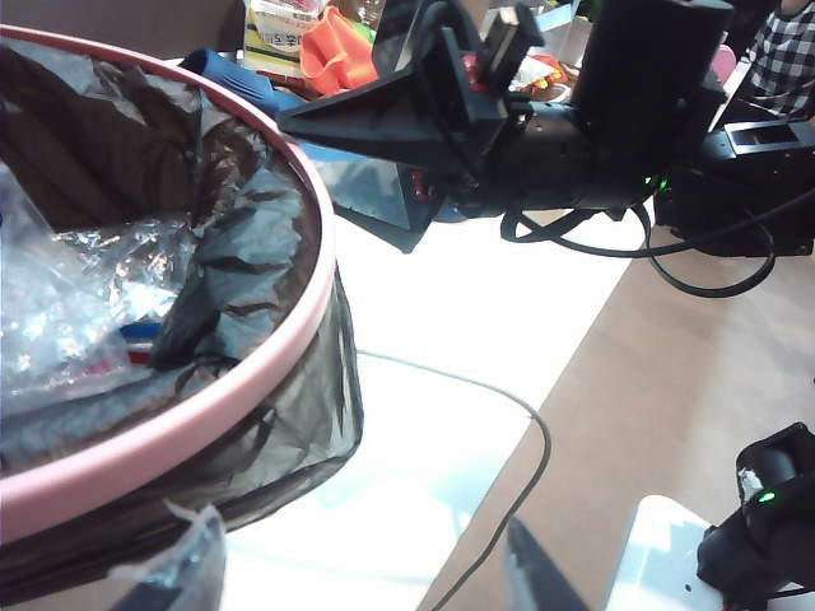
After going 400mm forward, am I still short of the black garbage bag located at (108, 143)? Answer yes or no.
no

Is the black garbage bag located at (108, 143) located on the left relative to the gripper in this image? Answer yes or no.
yes

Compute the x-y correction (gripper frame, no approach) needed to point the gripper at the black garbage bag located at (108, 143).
122mm left / 22mm up

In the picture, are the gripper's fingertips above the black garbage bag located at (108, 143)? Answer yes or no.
no

